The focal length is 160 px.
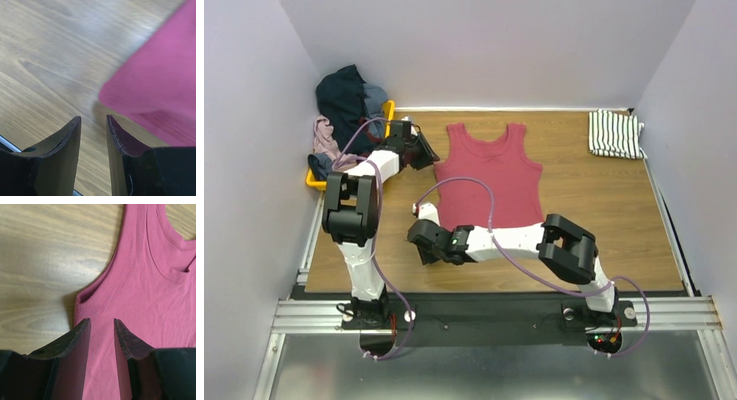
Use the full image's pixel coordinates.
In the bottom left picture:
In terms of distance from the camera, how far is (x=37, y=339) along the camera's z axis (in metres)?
0.183

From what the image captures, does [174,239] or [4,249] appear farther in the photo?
[174,239]

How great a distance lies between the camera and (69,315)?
0.644ft

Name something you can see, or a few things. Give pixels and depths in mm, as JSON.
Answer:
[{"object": "red cloth", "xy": [160, 285], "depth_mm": 270}]

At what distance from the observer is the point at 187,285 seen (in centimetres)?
31.2

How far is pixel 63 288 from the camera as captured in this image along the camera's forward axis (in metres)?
0.185

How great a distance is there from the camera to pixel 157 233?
0.782 feet

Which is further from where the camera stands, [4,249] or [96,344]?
[96,344]

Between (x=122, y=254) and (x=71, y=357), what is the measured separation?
17.0 cm

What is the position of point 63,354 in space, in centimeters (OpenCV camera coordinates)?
(-1.5, 2.2, 6.9)

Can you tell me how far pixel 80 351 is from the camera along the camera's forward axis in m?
0.095

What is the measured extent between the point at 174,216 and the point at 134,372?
0.280 meters

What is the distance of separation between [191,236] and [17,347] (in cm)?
32.9

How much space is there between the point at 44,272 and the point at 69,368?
12.4 cm

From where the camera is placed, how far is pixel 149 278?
25.3cm

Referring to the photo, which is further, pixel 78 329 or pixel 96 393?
pixel 96 393

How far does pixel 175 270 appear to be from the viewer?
0.278 meters

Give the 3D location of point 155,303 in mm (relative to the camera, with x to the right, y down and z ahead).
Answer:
(101, 3, 276)
